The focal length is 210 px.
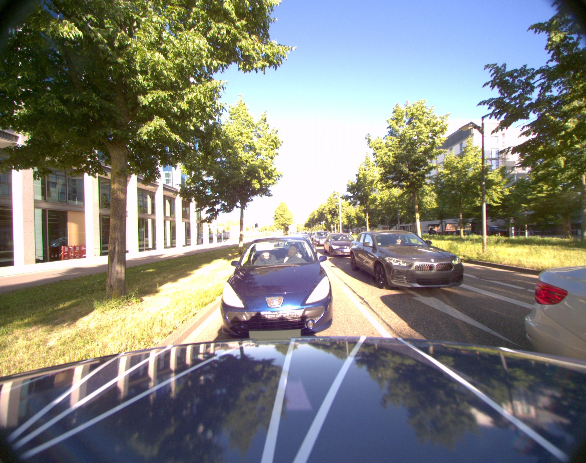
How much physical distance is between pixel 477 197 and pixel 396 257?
24363mm

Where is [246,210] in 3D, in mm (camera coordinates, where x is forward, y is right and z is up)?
(14674, -3400, 1661)

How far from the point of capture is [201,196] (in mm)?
13640

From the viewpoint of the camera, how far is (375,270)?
5.53 m

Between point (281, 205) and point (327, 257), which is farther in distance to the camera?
point (281, 205)

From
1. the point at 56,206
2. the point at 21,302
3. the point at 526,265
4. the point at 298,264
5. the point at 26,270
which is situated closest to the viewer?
the point at 298,264

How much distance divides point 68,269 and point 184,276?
7.55m

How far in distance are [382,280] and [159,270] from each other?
942 centimetres

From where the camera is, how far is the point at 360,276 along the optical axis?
7.43 metres

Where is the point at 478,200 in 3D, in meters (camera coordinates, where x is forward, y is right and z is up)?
(24.79, 22.23, 4.00)

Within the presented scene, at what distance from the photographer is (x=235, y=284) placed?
10.8 ft

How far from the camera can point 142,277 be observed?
8.04m

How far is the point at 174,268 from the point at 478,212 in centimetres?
4207

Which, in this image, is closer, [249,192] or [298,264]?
[298,264]

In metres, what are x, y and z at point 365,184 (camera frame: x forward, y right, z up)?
(22.14, 7.68, 5.27)

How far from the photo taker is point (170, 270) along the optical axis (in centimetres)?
971

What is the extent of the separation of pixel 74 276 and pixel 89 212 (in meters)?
8.58

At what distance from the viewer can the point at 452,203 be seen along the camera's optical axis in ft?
80.6

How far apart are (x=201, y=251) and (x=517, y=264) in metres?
21.7

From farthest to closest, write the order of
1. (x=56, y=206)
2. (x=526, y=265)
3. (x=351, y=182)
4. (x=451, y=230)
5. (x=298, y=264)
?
(x=451, y=230) → (x=351, y=182) → (x=56, y=206) → (x=526, y=265) → (x=298, y=264)

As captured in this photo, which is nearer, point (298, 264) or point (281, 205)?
point (298, 264)

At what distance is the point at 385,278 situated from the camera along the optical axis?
496 cm

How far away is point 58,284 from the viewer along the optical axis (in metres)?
7.36
